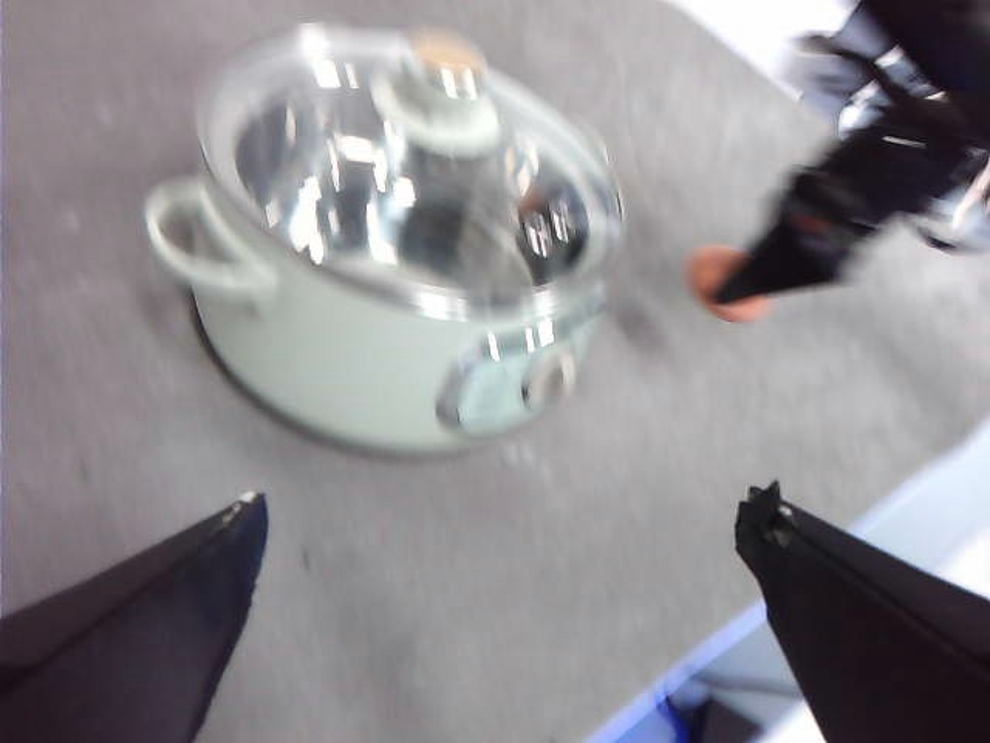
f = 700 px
At what distance from the camera does the pot appear? Give it in centimeters. -> 31.8
Quick one: is the pot under 10 cm wide? Reply YES or NO. -> NO
